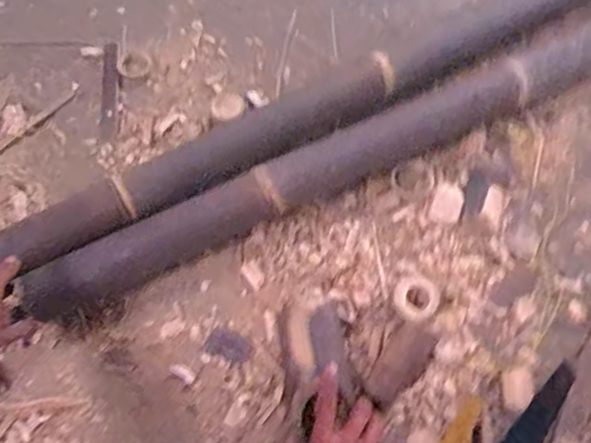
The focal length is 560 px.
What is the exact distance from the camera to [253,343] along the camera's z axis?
0.723 metres

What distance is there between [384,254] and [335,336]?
138 millimetres

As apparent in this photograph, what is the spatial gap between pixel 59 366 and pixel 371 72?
0.572 meters

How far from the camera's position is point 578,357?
0.744 meters

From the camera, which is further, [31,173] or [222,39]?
[222,39]

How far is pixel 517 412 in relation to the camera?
2.342ft

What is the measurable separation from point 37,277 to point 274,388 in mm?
323

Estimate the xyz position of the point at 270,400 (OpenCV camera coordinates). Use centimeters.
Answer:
(-3.2, 22.4, 69.7)

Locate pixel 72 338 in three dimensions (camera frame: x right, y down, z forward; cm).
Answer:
(-28.2, 14.8, 69.9)

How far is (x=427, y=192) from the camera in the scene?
812mm

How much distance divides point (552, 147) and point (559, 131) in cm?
3.0

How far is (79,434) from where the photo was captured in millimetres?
679

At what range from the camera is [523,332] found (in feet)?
2.475

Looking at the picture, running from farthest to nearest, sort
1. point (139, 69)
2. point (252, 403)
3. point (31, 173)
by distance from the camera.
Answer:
point (139, 69) → point (31, 173) → point (252, 403)

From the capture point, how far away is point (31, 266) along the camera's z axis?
26.52 inches

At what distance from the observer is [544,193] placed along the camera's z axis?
820 millimetres

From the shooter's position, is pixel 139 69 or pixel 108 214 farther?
pixel 139 69

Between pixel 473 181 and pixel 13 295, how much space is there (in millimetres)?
636

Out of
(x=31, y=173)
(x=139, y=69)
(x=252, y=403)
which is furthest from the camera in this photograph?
(x=139, y=69)

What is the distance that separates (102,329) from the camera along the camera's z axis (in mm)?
710

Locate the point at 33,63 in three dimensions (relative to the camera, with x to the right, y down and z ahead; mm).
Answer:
(-396, -239, 835)

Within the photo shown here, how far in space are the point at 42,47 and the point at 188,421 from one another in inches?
23.75

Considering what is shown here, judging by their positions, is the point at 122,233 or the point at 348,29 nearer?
the point at 122,233
